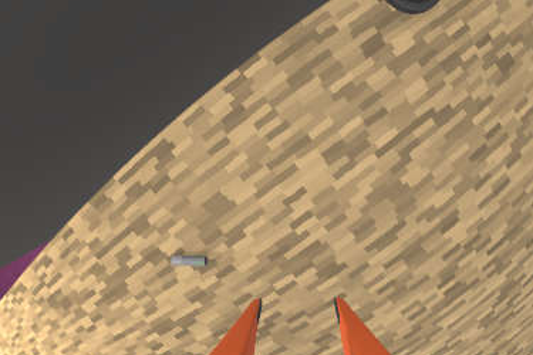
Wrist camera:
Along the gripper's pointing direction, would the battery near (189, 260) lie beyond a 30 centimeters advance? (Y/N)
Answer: N
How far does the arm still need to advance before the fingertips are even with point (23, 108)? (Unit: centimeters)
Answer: 16.2 centimeters
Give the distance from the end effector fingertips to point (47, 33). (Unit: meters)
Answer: 0.339 meters
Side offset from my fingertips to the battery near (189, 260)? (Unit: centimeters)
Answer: 14.5 centimeters to the left
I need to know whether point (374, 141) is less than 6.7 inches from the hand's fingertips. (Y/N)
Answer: N
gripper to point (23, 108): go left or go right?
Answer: left
